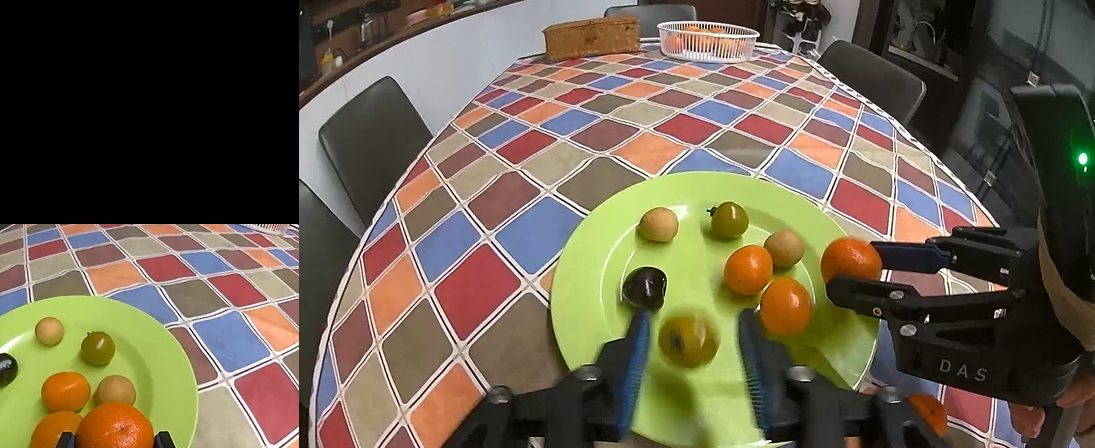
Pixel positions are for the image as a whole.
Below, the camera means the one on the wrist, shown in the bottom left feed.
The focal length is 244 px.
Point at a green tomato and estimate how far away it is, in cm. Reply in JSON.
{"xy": [98, 347], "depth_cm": 19.2}
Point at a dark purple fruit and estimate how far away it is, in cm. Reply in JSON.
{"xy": [2, 370], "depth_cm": 18.6}
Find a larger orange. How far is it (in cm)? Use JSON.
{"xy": [115, 440], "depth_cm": 10.8}
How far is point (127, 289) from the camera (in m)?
0.282
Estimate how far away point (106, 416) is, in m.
0.116
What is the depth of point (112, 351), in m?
0.197
